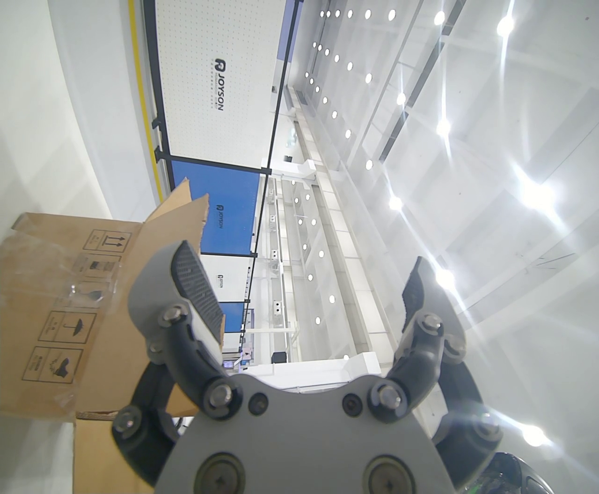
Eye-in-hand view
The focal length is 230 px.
What's the depth of the point at (153, 120) in this frame (m)? Answer in JSON.
=> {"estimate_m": 1.99}
Is the point at (74, 76) nearer to the camera than the point at (235, 325), or the other way round? Answer in JSON.
=> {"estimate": "point at (74, 76)"}
What depth does the camera see the point at (101, 85) at (m)? Answer in JSON.
=> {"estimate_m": 1.25}
